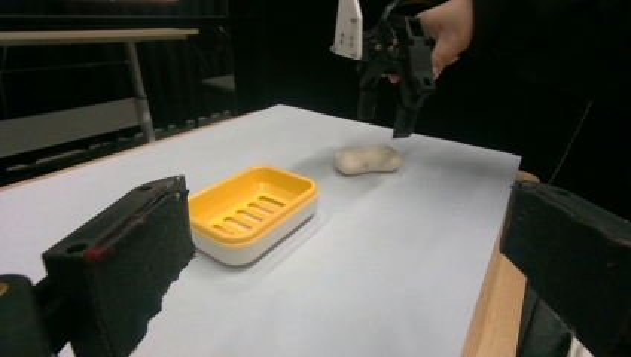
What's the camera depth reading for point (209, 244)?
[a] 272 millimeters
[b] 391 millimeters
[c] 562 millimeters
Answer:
[a] 272 millimeters
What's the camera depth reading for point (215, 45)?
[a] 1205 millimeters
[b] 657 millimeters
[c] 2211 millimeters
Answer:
[c] 2211 millimeters
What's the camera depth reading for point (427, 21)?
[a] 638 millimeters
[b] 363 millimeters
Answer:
[b] 363 millimeters
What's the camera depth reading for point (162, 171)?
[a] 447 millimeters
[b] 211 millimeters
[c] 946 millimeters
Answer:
[a] 447 millimeters
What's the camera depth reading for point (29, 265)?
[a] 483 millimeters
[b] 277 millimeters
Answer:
[b] 277 millimeters
